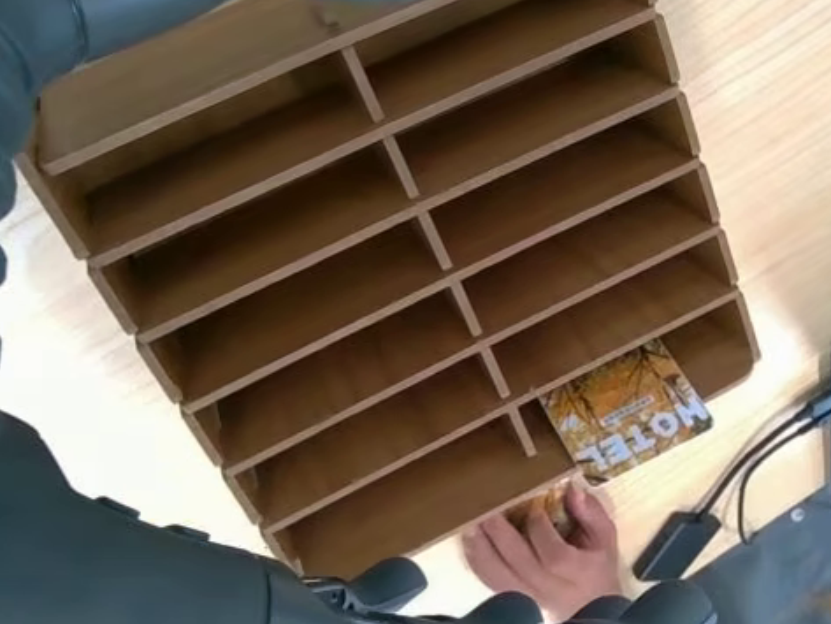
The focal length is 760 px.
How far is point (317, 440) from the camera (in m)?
0.295
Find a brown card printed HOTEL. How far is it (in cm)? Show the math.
Pixel: (624, 413)
Edge pixels: (563, 444), (689, 381)
Apparent size = sqrt((689 - 563)**2 + (444 - 381)**2) = 141 px
Real size ~ 5.6 cm
Depth = focal length * real size / apparent size = 760 * 5.6 / 141 = 30.2 cm
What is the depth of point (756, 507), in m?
0.681
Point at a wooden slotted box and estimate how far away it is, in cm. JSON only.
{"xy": [290, 231], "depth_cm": 26.2}
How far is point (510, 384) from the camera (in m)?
0.288
